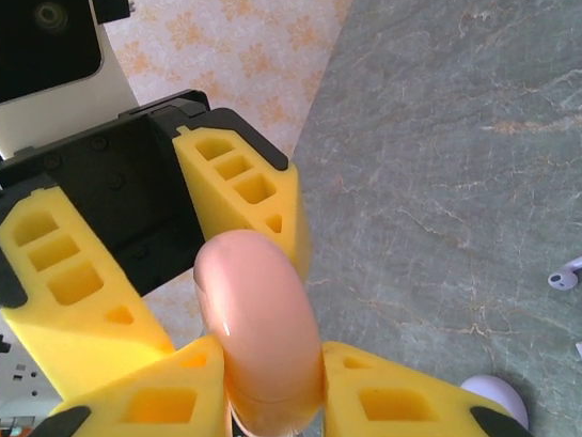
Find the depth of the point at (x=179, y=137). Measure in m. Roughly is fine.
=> 0.13 m
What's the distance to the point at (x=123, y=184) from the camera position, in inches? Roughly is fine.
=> 6 in
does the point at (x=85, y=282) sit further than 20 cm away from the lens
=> Nope
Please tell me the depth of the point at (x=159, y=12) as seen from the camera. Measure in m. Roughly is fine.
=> 0.62 m
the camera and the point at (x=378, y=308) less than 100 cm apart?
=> Yep
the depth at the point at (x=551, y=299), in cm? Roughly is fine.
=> 28 cm
